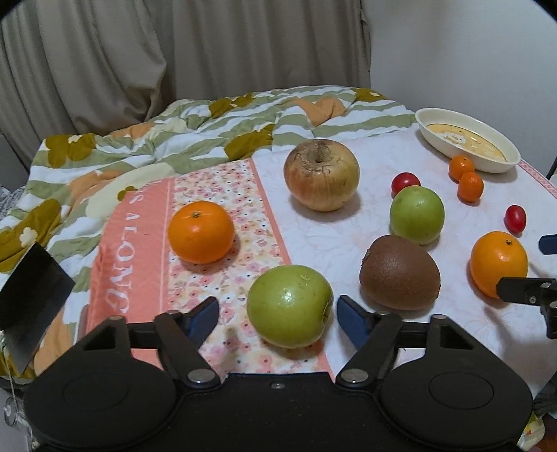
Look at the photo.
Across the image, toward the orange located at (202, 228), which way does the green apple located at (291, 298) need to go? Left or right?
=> Left
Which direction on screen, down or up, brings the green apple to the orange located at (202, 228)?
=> Up
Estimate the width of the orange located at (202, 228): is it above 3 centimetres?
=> Yes
